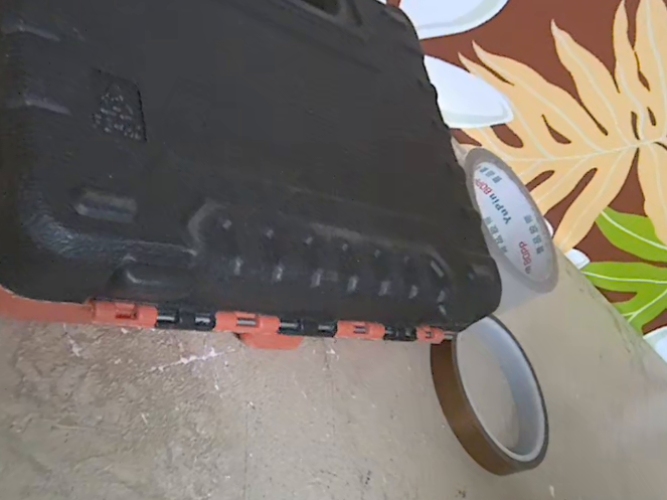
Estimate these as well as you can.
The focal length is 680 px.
Depth to the spot at pixel (236, 1), please. (in cm) Roughly is fine.
30 cm.
How far back from the lens is the spot at pixel (549, 108), in cm? Roughly is fine.
58 cm.
Of the spot at pixel (323, 37) and the spot at pixel (110, 467), which is a longer way from the camera?
The spot at pixel (323, 37).
Need the farther of the spot at pixel (368, 127) and the spot at pixel (632, 425) from the camera.
The spot at pixel (632, 425).
Work out how far the spot at pixel (334, 393) is from the camera's viewpoint. (in cm) Roughly is fine.
33 cm.
